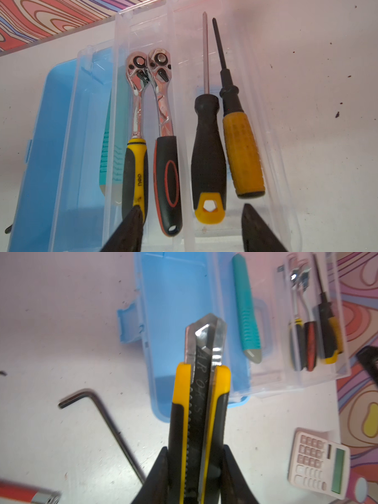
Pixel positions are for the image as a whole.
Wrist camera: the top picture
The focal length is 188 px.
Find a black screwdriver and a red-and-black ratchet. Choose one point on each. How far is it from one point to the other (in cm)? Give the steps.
Black screwdriver: at (207, 158), depth ≈ 13.1 cm
Red-and-black ratchet: at (167, 181), depth ≈ 14.0 cm
Offset in the image plane ≈ 3.5 cm
Depth offset = 14.0 - 13.1 = 0.9 cm
Straight-line distance = √(offset in the image plane² + depth offset²) = √(3.5² + 0.9²) = 3.6 cm
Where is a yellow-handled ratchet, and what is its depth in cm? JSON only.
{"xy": [134, 167], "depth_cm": 15.1}
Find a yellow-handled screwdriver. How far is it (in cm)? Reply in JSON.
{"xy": [242, 153], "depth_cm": 12.7}
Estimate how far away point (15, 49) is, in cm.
55.7
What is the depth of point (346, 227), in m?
0.193
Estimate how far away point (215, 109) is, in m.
0.149
